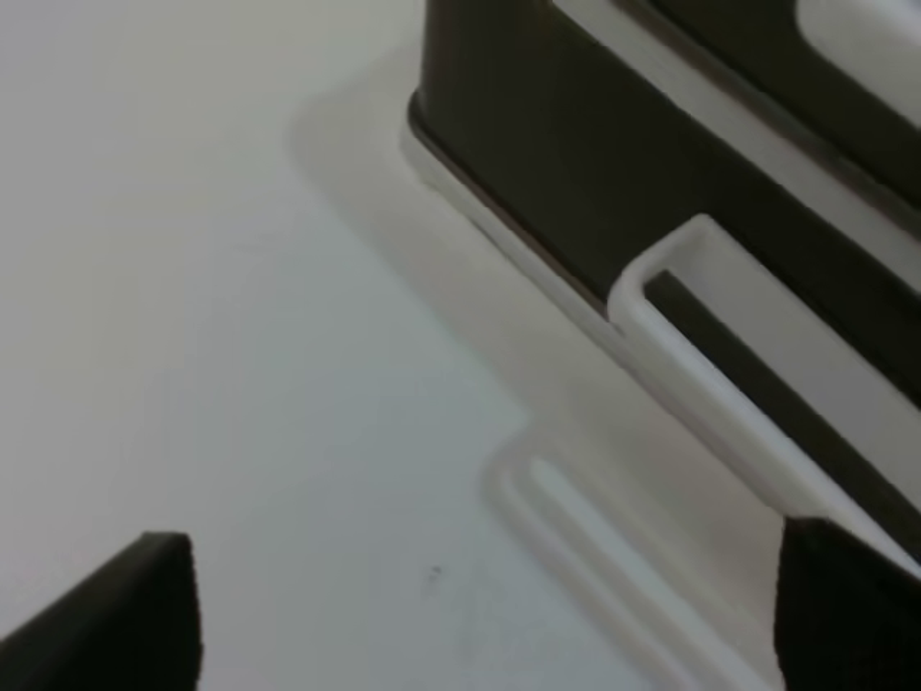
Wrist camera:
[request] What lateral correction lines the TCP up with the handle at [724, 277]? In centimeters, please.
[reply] Something like 6.3 cm right.
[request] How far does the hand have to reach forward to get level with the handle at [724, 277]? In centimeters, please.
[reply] 10.1 cm along the approach axis.
